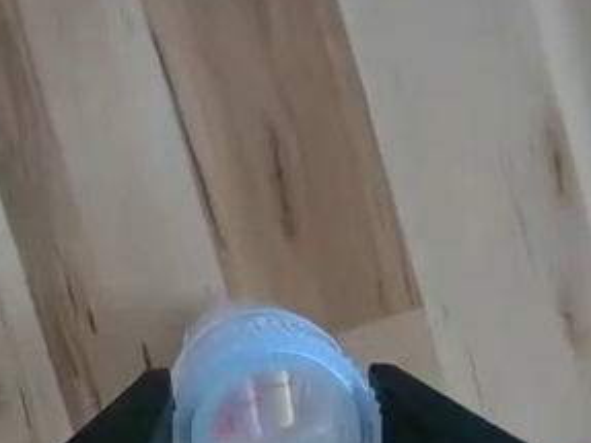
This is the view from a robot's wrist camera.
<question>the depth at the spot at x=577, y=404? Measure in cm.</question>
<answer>In this image, the depth of the spot at x=577, y=404 is roughly 16.8 cm.</answer>
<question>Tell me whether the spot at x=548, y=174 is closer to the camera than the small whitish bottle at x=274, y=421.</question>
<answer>No.</answer>
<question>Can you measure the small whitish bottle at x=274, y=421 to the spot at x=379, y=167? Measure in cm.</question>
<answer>The vector from the small whitish bottle at x=274, y=421 to the spot at x=379, y=167 has a length of 8.4 cm.</answer>
